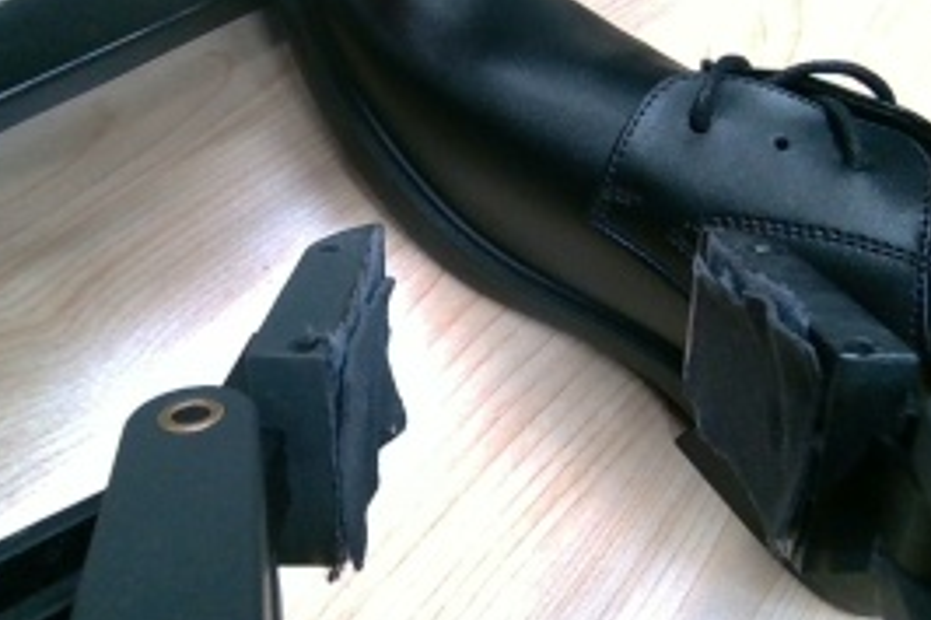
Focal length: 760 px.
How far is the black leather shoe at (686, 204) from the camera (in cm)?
20.5
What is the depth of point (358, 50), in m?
0.22
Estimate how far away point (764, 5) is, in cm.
36.7
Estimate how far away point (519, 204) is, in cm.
20.7
